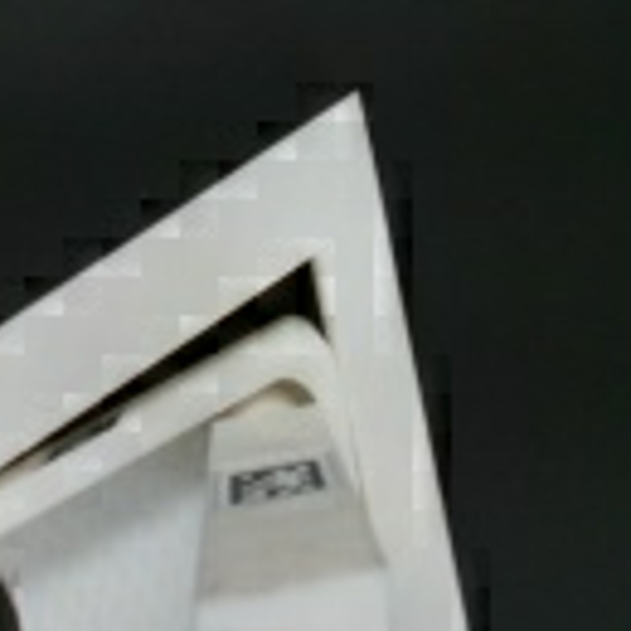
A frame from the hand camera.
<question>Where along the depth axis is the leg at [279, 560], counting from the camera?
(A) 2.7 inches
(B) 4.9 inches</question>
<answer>B</answer>
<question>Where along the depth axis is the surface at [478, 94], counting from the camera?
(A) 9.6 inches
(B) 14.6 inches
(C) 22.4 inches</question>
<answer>A</answer>
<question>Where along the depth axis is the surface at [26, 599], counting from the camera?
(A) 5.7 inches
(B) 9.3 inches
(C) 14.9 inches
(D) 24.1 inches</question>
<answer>B</answer>
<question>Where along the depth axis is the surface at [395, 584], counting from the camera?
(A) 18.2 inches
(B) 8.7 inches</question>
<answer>B</answer>
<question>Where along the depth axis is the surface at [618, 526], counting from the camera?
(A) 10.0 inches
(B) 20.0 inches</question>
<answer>A</answer>
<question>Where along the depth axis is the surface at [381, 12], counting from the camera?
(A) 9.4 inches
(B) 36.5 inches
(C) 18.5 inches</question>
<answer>A</answer>
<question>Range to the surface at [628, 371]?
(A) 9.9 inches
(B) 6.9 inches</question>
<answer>A</answer>
